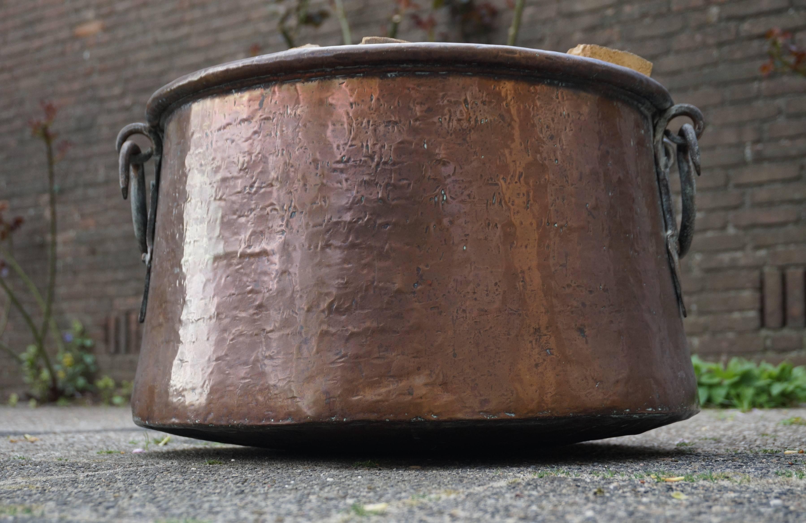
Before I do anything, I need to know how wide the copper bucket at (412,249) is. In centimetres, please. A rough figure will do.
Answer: roughly 52 cm
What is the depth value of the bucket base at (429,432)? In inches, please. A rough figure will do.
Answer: roughly 45 in
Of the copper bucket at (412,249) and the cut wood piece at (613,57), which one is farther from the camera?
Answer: the cut wood piece
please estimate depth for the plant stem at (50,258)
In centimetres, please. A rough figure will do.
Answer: roughly 305 cm
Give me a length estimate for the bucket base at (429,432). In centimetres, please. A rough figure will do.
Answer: roughly 54 cm
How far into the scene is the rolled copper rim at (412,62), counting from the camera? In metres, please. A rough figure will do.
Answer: roughly 1.16 m
